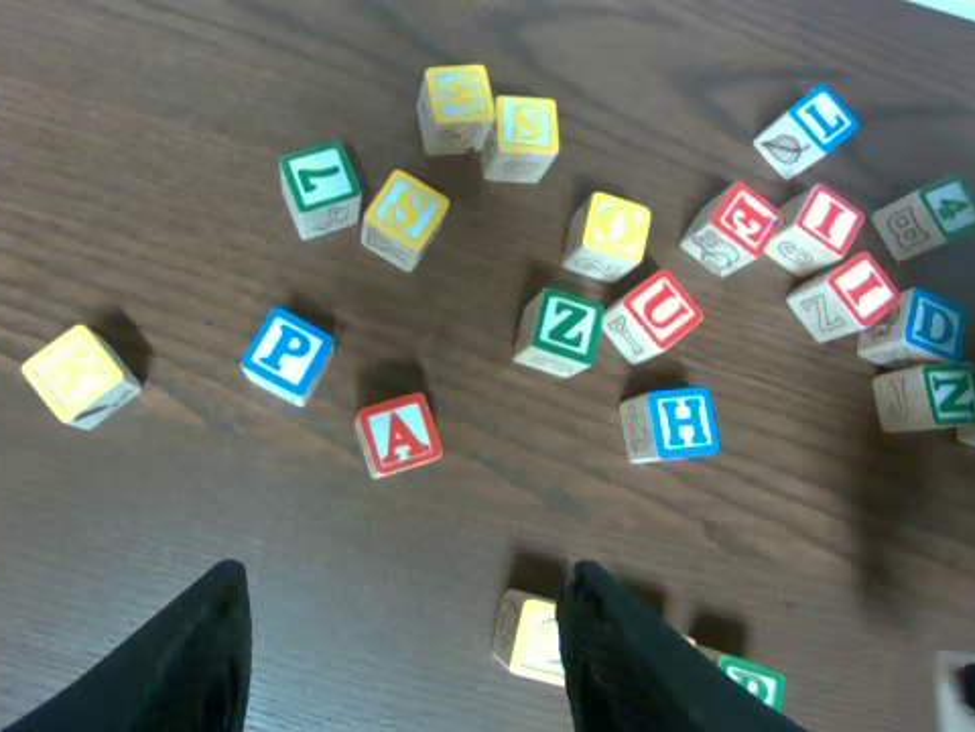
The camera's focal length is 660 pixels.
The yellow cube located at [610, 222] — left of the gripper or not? no
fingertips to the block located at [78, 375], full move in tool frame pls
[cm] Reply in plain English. The TCP reaches the block located at [78, 375] after a tool-frame translation of 13.0 centimetres to the left, 4.8 centimetres down and 16.7 centimetres forward.
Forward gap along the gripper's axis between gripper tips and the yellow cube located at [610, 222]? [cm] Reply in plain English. Only counting the approach direction, the yellow cube located at [610, 222] is forward of the fingertip plane by 23.8 centimetres.
